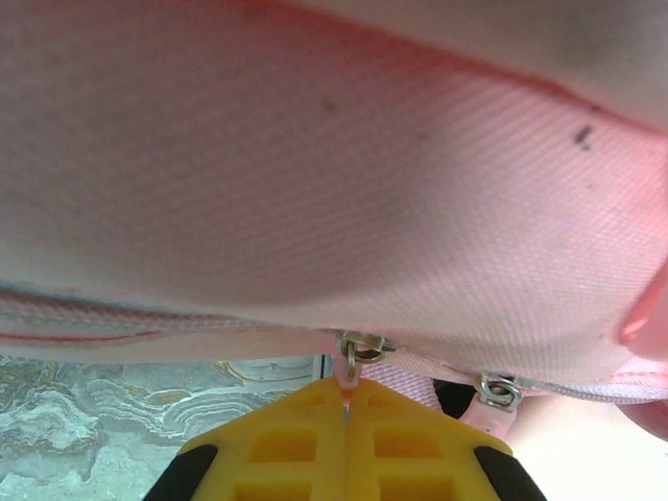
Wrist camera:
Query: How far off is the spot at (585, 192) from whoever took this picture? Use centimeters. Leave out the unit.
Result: 6.2
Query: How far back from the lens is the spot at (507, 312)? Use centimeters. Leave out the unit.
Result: 7.3
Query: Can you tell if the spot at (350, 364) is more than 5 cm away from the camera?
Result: yes
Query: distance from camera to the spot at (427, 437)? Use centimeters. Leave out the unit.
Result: 7.0
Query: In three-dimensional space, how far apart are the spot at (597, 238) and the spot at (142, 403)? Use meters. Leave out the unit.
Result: 0.164
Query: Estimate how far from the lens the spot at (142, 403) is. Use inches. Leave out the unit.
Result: 6.3
